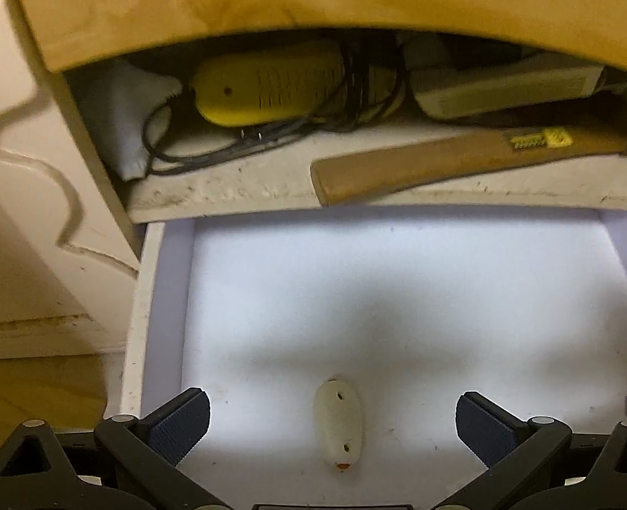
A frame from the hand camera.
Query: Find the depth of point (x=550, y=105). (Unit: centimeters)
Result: around 28.5 centimeters
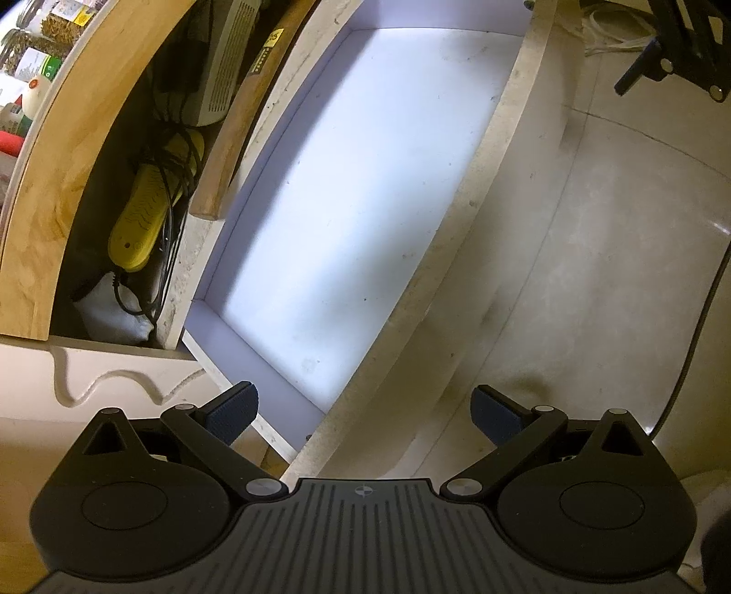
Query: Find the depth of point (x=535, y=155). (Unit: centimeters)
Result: around 16.5 centimeters
